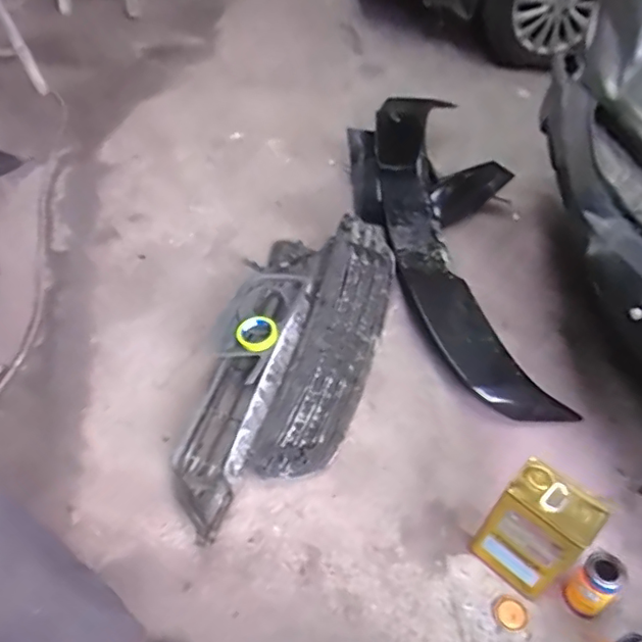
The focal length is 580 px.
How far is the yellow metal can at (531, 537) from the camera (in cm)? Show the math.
Edges: (573, 483), (502, 578)
Physical size ≈ 23.1 cm
Size in pixels = sqrt((573 - 502)^2 + (578 - 483)^2) = 119 px
Depth = focal length * physical size / size in pixels = 580 * 23.1 / 119 = 112.6 cm
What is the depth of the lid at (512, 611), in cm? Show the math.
Edges: (492, 613), (528, 613)
Physical size ≈ 7.1 cm
Size in pixels = 528 - 492 = 36 px
Depth = focal length * physical size / size in pixels = 580 * 7.1 / 36 = 114.4 cm
